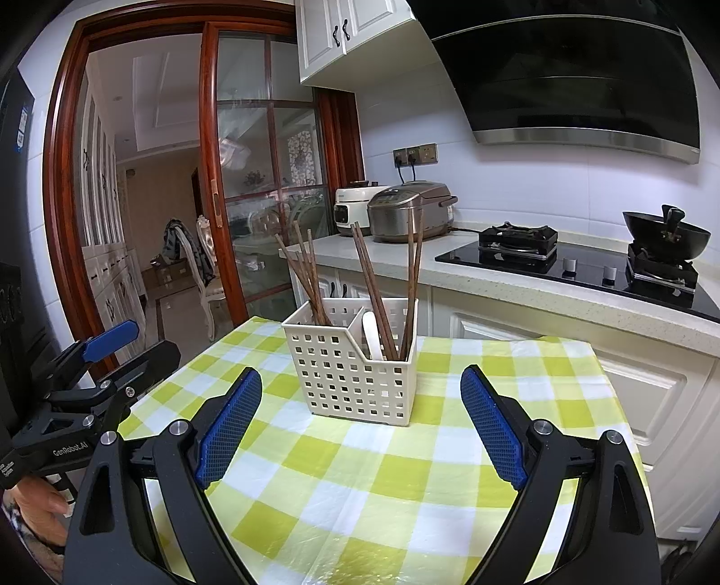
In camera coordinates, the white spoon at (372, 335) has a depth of 346 mm.
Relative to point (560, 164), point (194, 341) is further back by 1546 mm.
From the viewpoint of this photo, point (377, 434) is 324 mm away.
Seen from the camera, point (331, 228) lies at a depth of 1592 mm.
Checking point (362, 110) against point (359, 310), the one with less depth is point (359, 310).
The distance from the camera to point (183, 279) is 4610 mm.
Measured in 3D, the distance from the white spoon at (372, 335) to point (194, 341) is 2545 mm.
